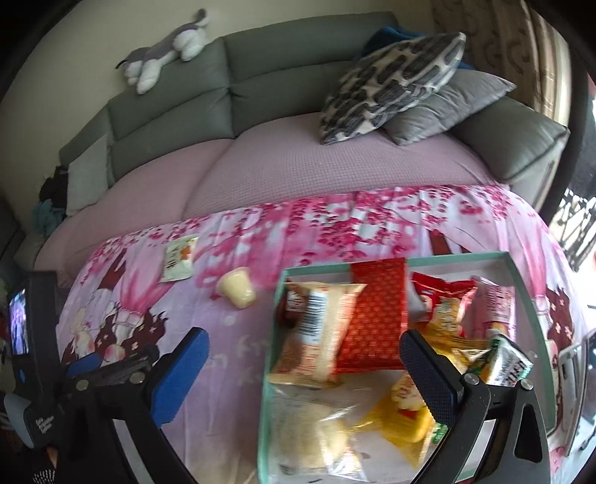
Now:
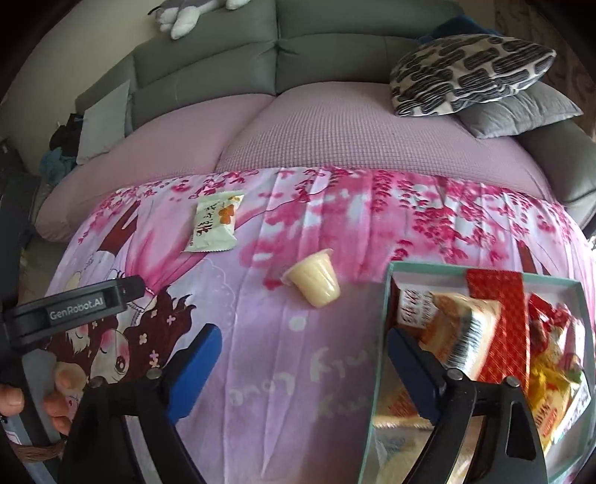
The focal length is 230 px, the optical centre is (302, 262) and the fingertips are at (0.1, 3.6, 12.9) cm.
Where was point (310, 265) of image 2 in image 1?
[228, 281]
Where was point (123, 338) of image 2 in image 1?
[121, 348]
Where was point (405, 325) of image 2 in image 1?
[291, 311]
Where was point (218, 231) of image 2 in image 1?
[180, 265]
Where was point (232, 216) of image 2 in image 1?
[189, 254]
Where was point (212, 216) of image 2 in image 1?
[176, 255]
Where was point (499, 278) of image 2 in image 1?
[380, 266]
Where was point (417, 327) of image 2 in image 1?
[300, 311]
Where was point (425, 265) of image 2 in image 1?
[311, 268]
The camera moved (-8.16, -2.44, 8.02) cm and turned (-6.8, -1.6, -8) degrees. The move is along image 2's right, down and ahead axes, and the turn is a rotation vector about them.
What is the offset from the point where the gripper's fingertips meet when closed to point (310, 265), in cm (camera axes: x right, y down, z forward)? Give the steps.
Same point in image 1: (228, 281)
Lens distortion: small
Without the rotation = (228, 281) rotated by (6.8, 1.6, 8) degrees = (235, 244)
Parallax in x = 235 - 310 = -75 px
Pixels from centre = 235 - 302 = -67 px
Depth = (focal length * move right - pixels from centre * move ahead) / parallax = (230 * (-8.16) - (-67) * 8.02) / (-75) = (-1876.8 - (-537.34)) / (-75) = -1339.46 / (-75) = 17.9 cm
Right of the camera = (x - centre x) * depth / focal length = (310 - 302) * 17.9 / 230 = 0.6 cm
Down from the camera = (y - centre y) * depth / focal length = (265 - 262) * 17.9 / 230 = 0.2 cm
From the fingertips = (right, down, depth) - fingertips = (0.6, 0.2, 17.9) - (0.1, 3.6, 12.9) = (0.5, -3.4, 5.0) cm
Would closing now pinch that exact spot? no
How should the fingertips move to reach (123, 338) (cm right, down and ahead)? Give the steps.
Same point in image 1: (121, 348)
Lens distortion: large, but it mostly cancels out here
Without the rotation = (121, 348) rotated by (6.8, 1.6, 8) degrees = (128, 293)
Parallax in y = 293 - 338 = -45 px
Pixels from centre = 293 - 262 = 31 px
Depth = (focal length * move down - pixels from centre * move ahead) / parallax = (230 * (-2.44) - 31 * 8.02) / (-45) = (-561.2 - 248.62) / (-45) = -809.82 / (-45) = 18.0 cm
Right of the camera ≈ -19.3 cm
Down from the camera ≈ 8.2 cm
From the fingertips = (right, down, depth) - fingertips = (-19.3, 8.2, 18.0) - (0.1, 3.6, 12.9) = (-19.4, 4.6, 5.1) cm
Would closing now pinch that exact spot? no
